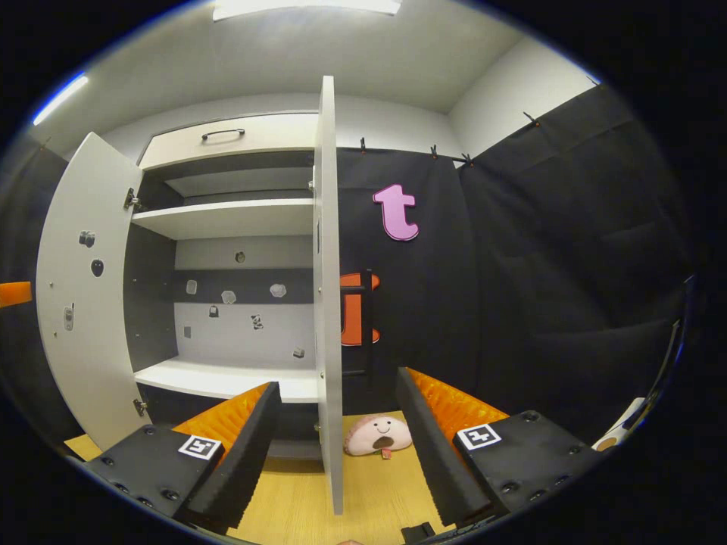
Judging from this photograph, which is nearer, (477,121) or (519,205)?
(519,205)

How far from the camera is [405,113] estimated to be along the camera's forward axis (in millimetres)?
1151

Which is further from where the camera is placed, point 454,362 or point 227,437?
point 454,362

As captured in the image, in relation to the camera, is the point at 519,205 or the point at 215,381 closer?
the point at 215,381

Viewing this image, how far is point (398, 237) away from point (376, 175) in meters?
0.181

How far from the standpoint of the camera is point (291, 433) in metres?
0.248

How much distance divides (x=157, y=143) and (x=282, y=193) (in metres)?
0.229

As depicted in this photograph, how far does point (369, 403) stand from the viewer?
1.367 ft

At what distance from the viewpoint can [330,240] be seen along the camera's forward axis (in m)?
0.097

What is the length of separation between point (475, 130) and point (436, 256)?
1.177 m

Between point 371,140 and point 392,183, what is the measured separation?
2.159ft

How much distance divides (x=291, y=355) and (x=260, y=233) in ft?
0.701

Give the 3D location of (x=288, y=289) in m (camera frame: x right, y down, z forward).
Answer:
(-0.112, 0.029, 0.348)

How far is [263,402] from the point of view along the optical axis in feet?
0.348

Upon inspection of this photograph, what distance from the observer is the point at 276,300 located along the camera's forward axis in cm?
34.1

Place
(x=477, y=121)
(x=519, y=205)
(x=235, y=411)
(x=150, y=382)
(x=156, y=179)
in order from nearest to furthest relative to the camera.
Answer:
(x=235, y=411) → (x=150, y=382) → (x=156, y=179) → (x=519, y=205) → (x=477, y=121)

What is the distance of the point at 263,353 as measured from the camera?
0.322 m

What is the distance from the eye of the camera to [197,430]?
6.5 centimetres

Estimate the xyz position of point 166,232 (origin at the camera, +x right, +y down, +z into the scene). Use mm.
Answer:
(-272, -68, 252)

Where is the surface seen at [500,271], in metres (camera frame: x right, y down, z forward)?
(0.304, -0.005, 0.475)

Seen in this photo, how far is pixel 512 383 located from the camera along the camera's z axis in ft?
1.271

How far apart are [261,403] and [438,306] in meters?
0.432

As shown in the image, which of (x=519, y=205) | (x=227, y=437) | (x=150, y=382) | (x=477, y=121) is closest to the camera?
(x=227, y=437)
